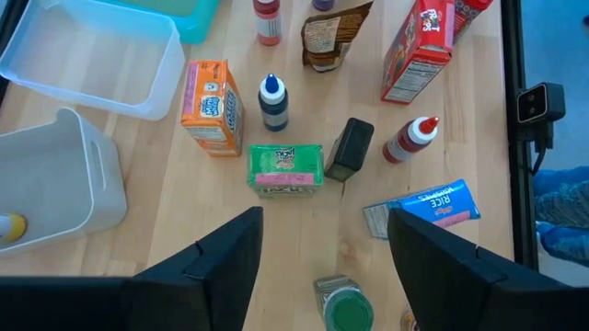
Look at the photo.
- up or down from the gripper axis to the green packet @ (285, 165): down
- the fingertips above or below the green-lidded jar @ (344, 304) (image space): above
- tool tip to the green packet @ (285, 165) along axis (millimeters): 163
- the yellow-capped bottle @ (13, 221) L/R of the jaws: left
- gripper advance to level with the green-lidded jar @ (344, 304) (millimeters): 113
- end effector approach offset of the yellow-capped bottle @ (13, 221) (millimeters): 213
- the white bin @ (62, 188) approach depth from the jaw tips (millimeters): 254
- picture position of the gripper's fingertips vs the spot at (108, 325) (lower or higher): higher
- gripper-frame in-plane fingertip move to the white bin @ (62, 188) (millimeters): left 317, down 101
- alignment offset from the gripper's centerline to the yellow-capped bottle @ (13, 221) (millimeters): left 351, down 124
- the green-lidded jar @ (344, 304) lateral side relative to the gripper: right
